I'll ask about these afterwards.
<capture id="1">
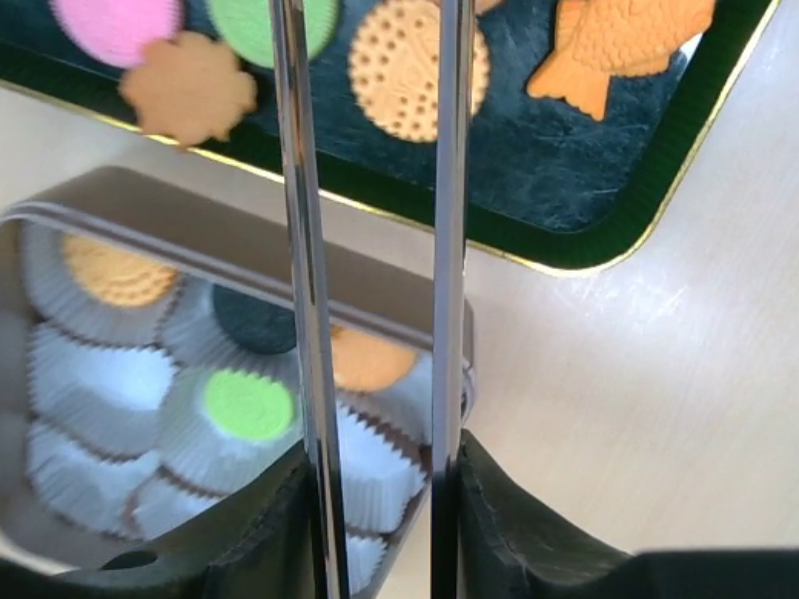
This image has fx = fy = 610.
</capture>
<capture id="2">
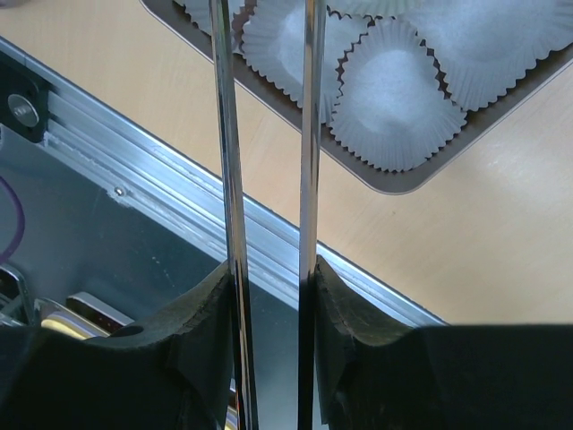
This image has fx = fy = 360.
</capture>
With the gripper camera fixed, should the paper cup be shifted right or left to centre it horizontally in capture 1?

Right.

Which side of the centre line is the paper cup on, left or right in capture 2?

Right.

